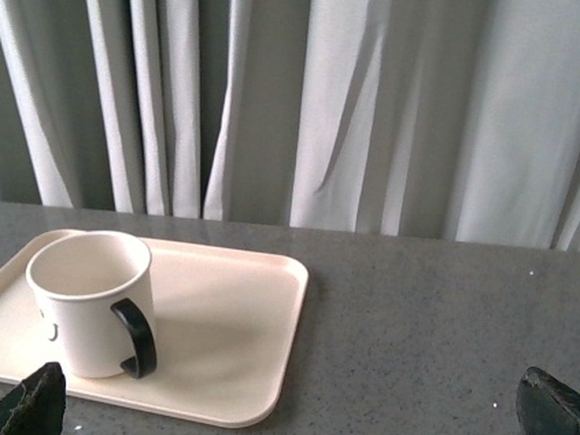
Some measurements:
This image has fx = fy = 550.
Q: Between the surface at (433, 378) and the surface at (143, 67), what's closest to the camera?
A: The surface at (433, 378)
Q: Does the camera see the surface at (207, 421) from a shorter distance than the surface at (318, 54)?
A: Yes
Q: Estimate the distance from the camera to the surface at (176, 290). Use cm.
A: 53.6 centimeters
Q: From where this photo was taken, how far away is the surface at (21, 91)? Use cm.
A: 61.0 centimeters
